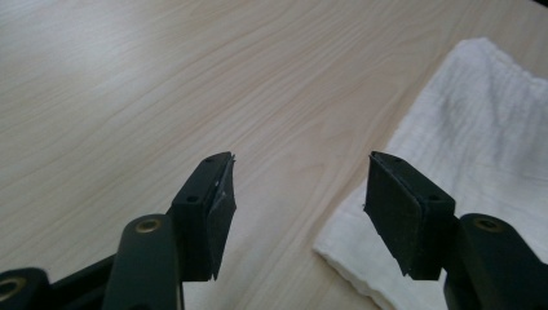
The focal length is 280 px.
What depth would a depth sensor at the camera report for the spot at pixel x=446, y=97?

about 25.5 cm

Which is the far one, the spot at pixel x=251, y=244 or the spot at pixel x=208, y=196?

the spot at pixel x=251, y=244

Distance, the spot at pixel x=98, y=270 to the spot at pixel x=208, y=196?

about 2.9 cm

